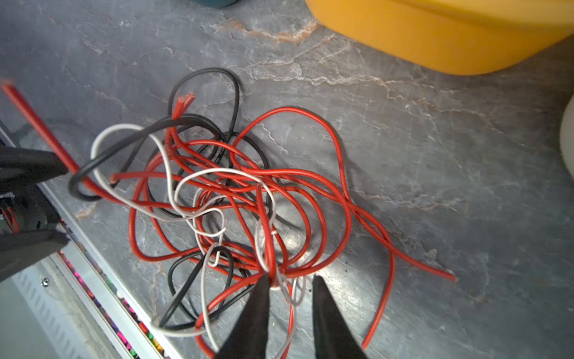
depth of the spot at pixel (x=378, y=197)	131 millimetres
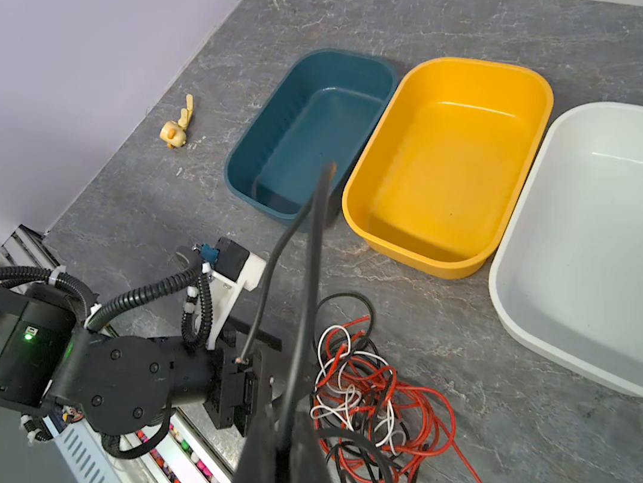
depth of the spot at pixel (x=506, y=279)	410 millimetres
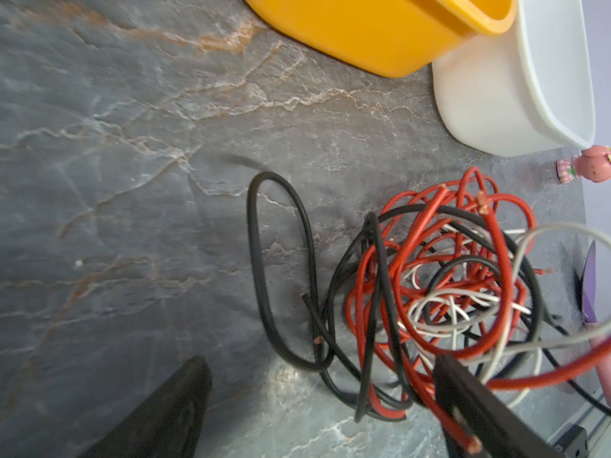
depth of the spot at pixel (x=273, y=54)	131 millimetres
